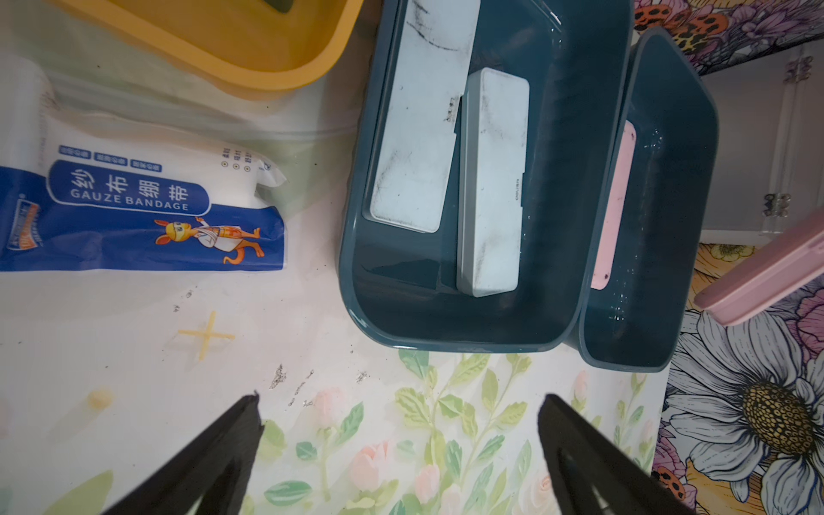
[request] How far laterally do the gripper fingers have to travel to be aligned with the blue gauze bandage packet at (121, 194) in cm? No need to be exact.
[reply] left: 14 centimeters
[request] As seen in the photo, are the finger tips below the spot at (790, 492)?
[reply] no
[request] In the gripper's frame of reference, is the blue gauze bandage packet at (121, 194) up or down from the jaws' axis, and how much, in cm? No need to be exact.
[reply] up: 5 centimeters
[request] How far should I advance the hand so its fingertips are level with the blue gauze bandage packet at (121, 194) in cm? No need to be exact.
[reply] around 8 centimeters
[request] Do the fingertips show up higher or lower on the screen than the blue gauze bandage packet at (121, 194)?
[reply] lower
